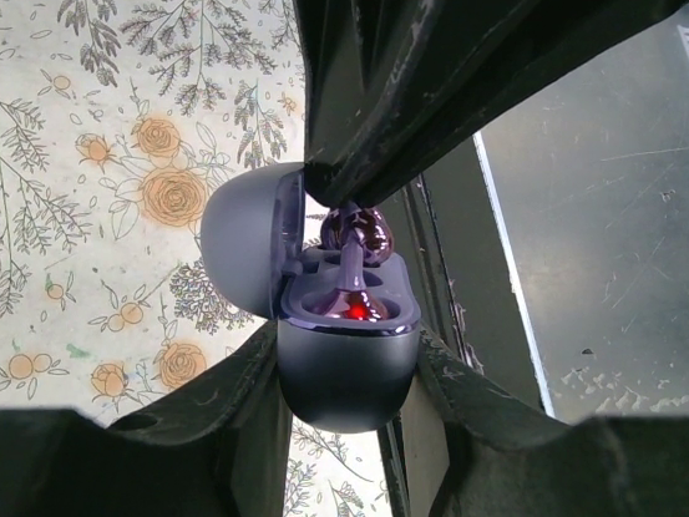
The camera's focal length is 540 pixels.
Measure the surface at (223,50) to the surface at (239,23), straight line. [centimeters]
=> approx. 2.9 cm
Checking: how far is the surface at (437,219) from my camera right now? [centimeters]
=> approx. 40.8 cm
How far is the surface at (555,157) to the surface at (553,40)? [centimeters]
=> approx. 42.8 cm
